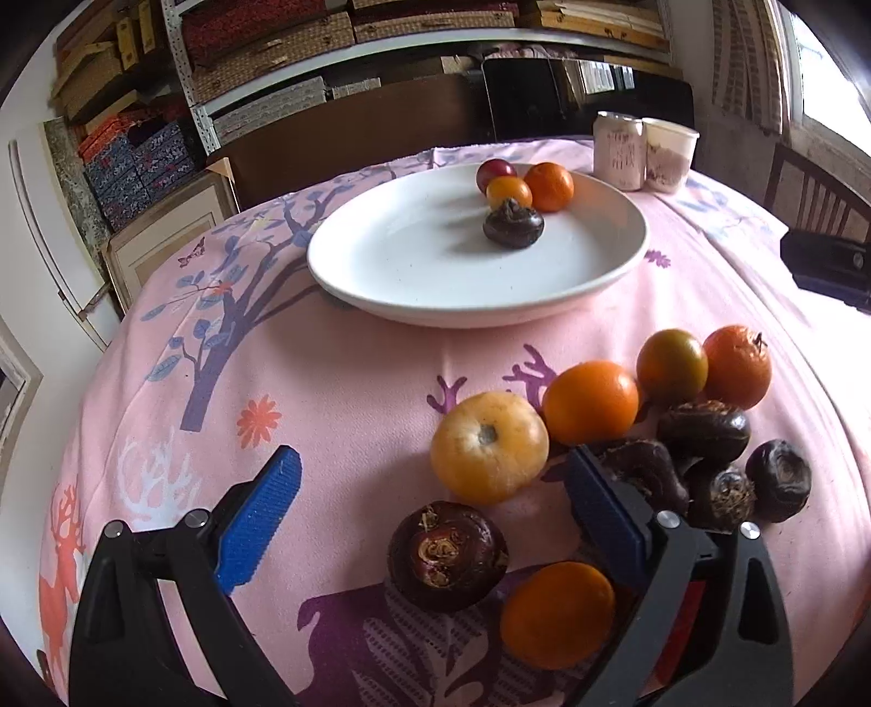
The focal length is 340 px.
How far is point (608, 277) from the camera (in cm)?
14.6
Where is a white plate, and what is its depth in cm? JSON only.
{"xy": [414, 305], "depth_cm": 15.5}
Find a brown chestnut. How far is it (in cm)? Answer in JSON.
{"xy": [447, 555], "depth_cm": 9.5}
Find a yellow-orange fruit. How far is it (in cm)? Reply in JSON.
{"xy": [490, 446], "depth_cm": 10.7}
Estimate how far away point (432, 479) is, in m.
0.135
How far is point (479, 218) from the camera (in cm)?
27.8
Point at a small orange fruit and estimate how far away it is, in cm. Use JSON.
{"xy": [509, 192], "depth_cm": 23.9}
